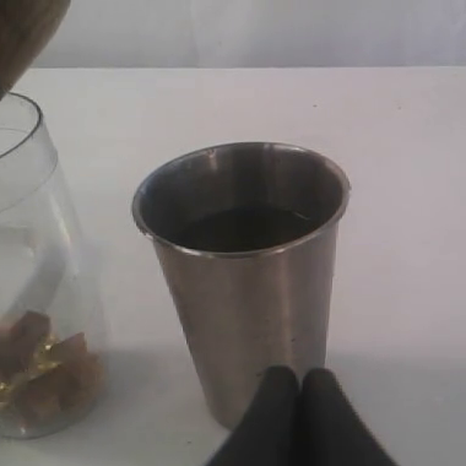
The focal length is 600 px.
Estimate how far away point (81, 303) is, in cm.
28.9
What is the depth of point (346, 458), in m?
0.08
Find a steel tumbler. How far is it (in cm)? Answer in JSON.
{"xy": [245, 276], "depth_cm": 22.1}
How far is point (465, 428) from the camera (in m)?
0.30
